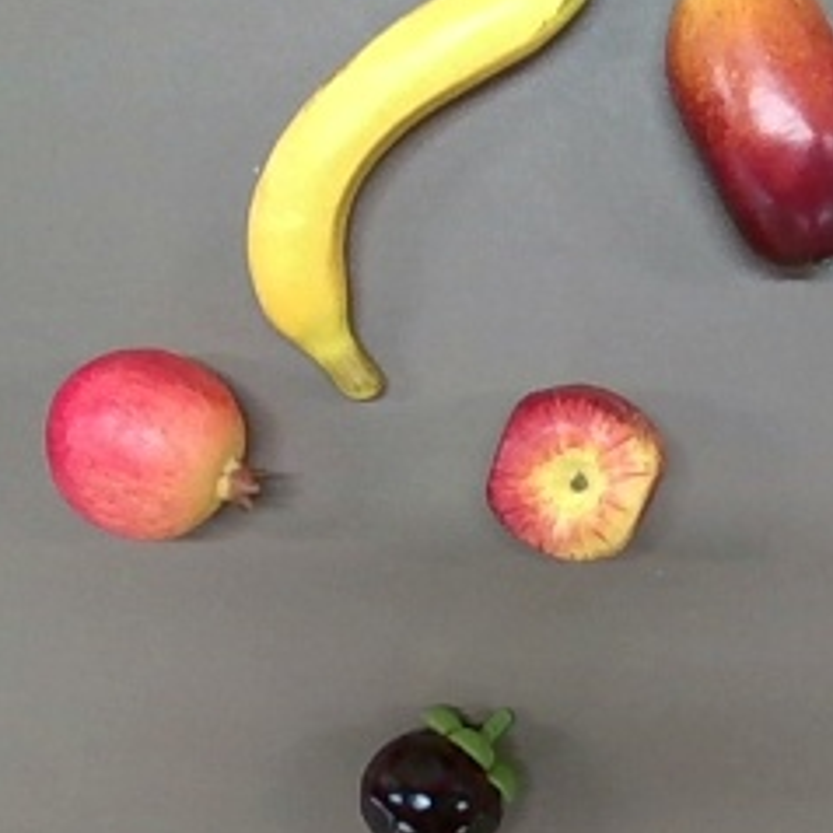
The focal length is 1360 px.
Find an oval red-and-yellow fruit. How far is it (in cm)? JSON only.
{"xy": [775, 99], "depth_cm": 48.2}
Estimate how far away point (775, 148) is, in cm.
48.7
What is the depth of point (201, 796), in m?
0.628
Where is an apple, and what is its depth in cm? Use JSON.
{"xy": [575, 474], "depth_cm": 51.4}
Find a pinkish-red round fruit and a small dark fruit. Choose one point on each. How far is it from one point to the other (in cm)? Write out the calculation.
Pinkish-red round fruit: at (148, 439), depth ≈ 52.0 cm
Small dark fruit: at (432, 792), depth ≈ 56.2 cm
Offset across the image ≈ 17.8 cm
Depth offset = 56.2 - 52.0 = 4.2 cm
Distance = √(offset across the image² + depth offset²) = √(17.8² + 4.2²) = 18.3 cm
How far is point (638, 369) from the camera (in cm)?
56.2
